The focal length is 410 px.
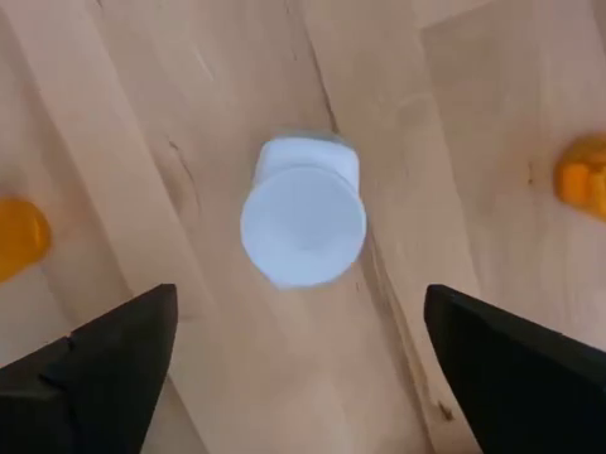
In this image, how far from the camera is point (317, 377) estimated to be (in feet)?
0.789

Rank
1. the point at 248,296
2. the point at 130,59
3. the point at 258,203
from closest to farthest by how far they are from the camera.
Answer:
the point at 258,203 → the point at 130,59 → the point at 248,296

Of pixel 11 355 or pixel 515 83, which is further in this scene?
pixel 11 355

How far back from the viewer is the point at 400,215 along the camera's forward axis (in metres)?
0.211

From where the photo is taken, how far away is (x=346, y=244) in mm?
129

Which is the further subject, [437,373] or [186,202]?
[437,373]

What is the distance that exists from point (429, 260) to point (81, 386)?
0.188 m

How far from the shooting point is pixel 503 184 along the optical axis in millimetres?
207

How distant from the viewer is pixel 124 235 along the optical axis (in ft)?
0.705

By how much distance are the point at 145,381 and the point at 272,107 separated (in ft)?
0.476

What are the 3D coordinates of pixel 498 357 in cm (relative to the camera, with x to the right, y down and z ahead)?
(3.7, 2.5, 8.1)

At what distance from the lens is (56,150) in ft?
0.660

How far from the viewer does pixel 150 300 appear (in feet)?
0.294

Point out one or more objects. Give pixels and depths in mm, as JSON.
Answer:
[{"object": "white-bodied bottle", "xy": [302, 217], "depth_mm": 125}]

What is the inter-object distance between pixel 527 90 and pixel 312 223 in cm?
13.4

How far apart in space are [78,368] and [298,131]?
0.158m

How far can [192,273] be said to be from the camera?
221mm

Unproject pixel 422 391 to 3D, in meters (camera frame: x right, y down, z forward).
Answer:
(0.069, 0.096, 0.243)
